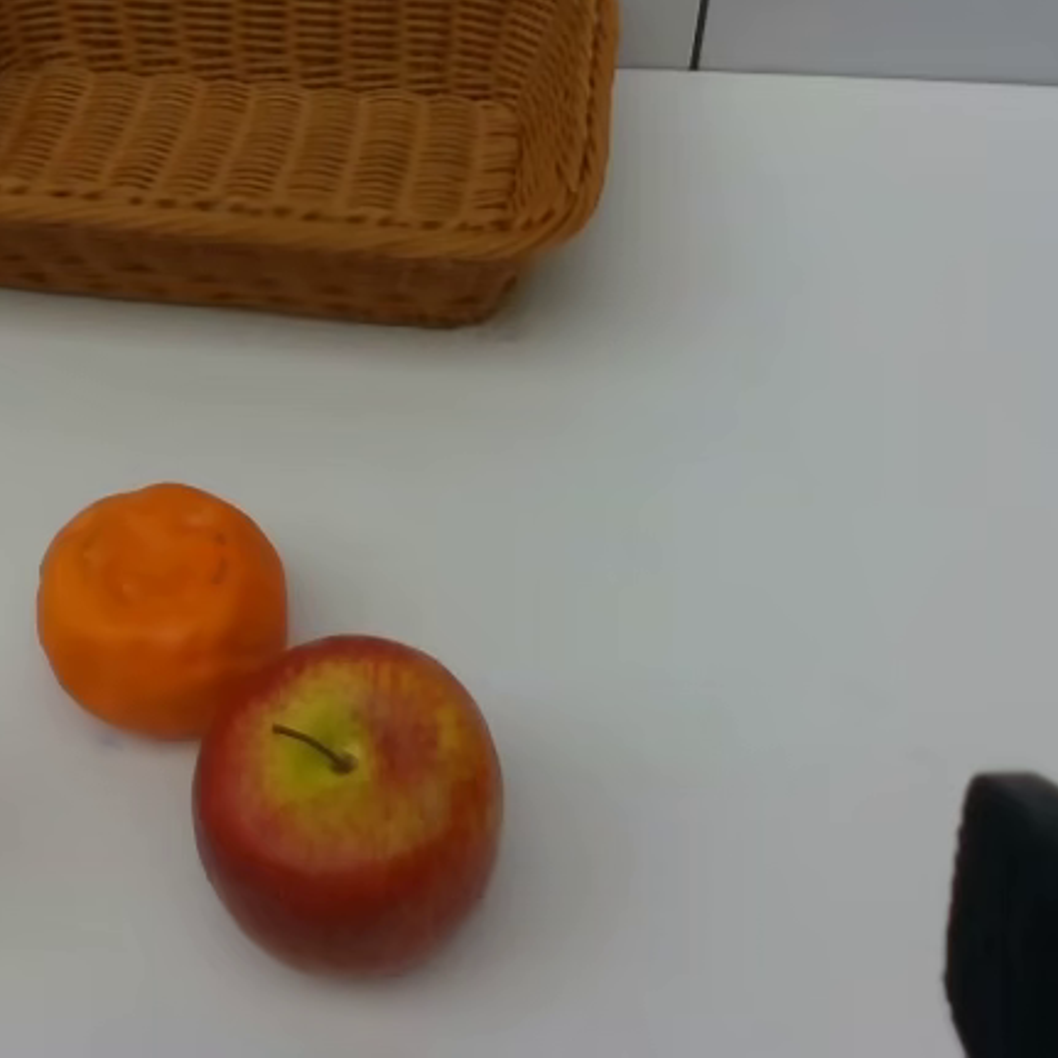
After turning this image a quarter turn counterclockwise, is the tangerine at (160, 605) below or above the apple? -> below
If this photo were turned upside down, would the tangerine at (160, 605) show up to the right or left of the apple? -> right
Ranking the objects by how close they appear to the image's bottom edge, closest first, does the apple rank above the tangerine at (160, 605)? -> yes
